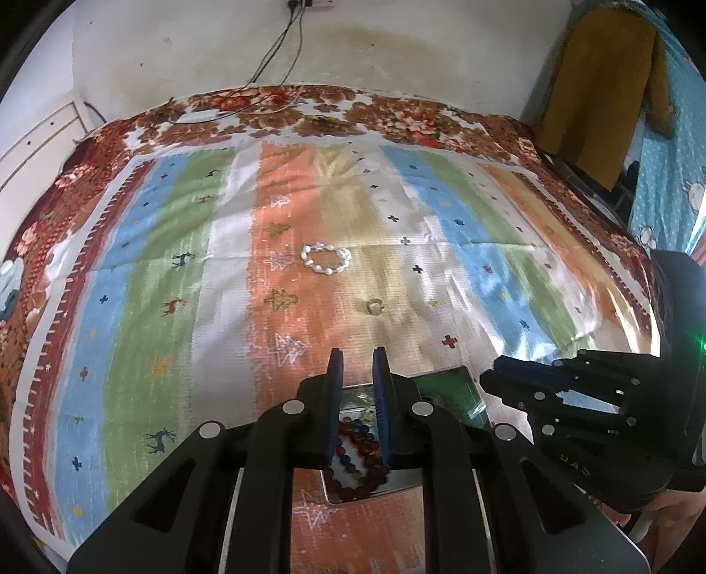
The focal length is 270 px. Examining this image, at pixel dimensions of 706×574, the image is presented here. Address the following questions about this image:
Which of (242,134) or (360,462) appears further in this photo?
(242,134)

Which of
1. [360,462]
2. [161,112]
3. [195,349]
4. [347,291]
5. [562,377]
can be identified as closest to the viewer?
[562,377]

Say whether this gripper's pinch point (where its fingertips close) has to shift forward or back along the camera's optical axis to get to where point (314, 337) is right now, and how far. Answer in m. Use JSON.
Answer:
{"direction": "forward", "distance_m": 0.166}

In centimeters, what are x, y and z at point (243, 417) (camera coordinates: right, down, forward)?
(-10.9, 11.9, 22.3)

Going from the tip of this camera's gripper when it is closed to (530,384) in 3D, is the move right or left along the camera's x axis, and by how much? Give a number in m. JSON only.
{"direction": "right", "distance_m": 0.106}

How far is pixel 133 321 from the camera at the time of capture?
0.833ft

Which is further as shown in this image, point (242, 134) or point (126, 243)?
point (242, 134)

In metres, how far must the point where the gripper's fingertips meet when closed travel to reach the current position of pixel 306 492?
0.16

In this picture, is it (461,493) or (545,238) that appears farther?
(545,238)

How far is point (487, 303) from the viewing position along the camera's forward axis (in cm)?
37.3

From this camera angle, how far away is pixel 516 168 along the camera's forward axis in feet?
2.73

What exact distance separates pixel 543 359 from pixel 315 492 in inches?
13.68

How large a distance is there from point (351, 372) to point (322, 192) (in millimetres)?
342

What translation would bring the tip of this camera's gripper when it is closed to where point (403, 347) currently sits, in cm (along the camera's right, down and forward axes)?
(5.3, 3.0, 17.6)

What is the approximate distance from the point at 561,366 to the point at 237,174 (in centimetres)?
59.0

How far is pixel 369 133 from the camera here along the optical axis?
71.7 centimetres

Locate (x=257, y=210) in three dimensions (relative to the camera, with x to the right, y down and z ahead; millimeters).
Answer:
(-167, -134, 416)

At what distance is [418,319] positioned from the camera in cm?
33.6

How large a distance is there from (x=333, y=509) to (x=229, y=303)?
25.1 cm

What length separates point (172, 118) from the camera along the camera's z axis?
61.2 cm

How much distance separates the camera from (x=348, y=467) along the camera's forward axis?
0.689 ft

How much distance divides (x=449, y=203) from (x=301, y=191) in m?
0.30

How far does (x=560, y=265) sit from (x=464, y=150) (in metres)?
0.53

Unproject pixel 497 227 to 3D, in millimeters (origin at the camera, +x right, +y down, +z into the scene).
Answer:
(299, -138, 517)

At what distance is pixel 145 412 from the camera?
193mm

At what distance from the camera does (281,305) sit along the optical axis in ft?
1.03

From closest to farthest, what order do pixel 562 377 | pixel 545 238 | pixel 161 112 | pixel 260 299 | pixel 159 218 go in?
pixel 562 377, pixel 260 299, pixel 159 218, pixel 545 238, pixel 161 112
